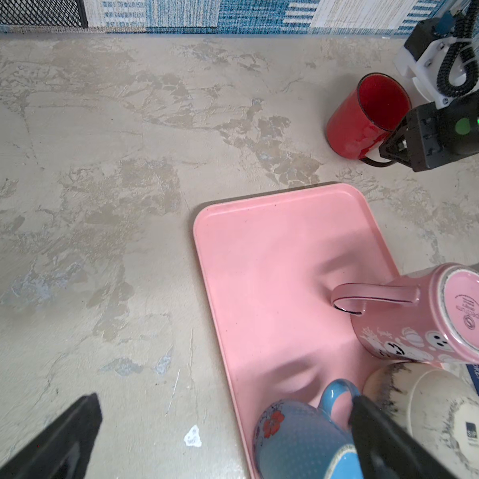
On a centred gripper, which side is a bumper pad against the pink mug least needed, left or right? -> left
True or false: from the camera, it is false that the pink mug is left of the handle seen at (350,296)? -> true
